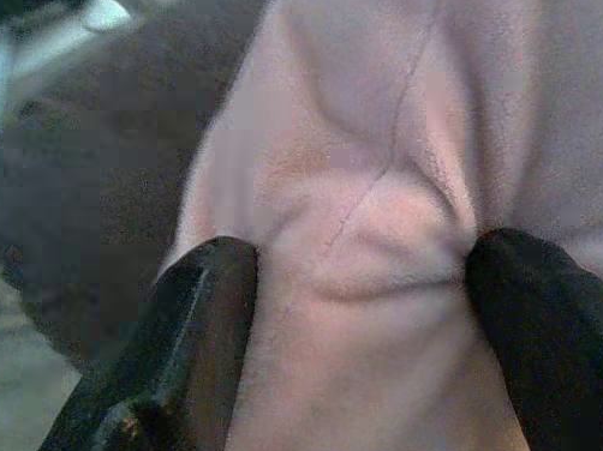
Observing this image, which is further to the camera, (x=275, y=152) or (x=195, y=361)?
(x=275, y=152)

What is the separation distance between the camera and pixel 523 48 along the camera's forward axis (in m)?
0.082

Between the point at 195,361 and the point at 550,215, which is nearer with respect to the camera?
the point at 195,361

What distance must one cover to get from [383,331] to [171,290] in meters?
0.040

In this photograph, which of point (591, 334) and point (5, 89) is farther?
point (5, 89)

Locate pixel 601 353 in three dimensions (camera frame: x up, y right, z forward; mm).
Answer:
(-17, 39, 59)

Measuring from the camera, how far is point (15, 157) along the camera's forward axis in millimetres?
238

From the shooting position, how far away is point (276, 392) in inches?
3.51

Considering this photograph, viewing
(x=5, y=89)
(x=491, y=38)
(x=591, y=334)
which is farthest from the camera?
(x=5, y=89)

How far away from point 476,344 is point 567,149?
0.131 ft

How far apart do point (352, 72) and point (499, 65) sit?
0.028m

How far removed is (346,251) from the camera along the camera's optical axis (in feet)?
0.292

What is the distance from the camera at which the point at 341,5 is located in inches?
3.91

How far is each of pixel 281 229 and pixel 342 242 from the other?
15mm

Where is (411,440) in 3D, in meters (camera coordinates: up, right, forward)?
(-0.040, 0.020, 0.088)

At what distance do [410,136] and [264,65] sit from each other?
0.041 meters

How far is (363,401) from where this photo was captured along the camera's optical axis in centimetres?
8.9

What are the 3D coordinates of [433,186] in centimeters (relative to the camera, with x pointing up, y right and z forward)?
(0.7, 2.5, 9.0)

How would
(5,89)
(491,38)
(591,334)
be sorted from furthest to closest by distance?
(5,89) → (491,38) → (591,334)

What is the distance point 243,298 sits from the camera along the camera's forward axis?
0.089 metres

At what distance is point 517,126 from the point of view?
0.086 metres

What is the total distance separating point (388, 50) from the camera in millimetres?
92

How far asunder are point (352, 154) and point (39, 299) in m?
0.200
